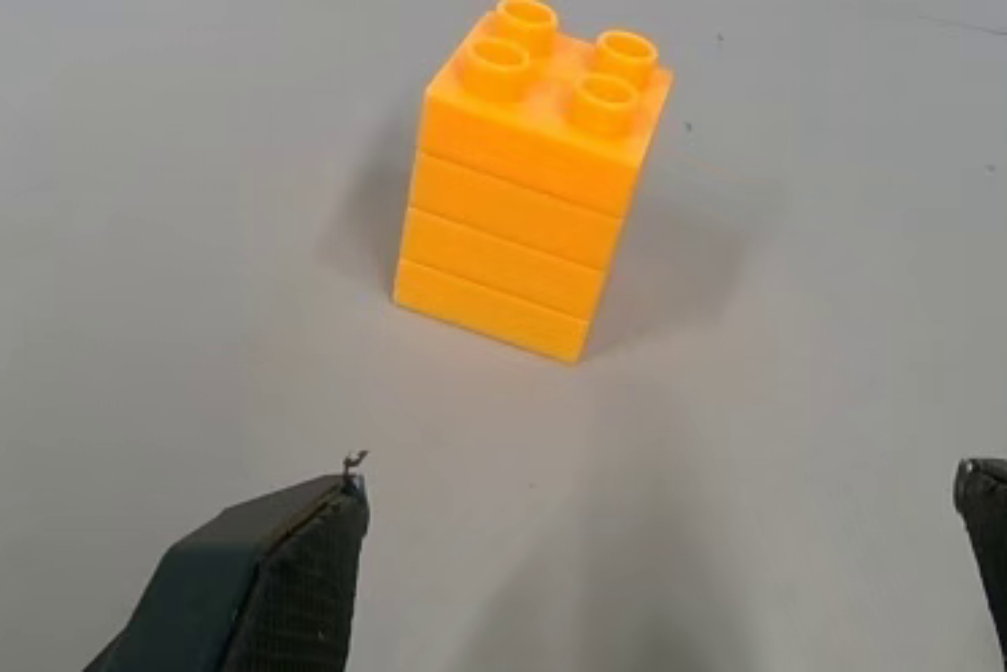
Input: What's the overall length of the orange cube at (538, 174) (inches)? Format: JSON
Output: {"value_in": 2}
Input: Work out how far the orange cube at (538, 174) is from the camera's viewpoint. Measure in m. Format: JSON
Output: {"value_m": 0.15}
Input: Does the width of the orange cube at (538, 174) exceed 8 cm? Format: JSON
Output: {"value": false}
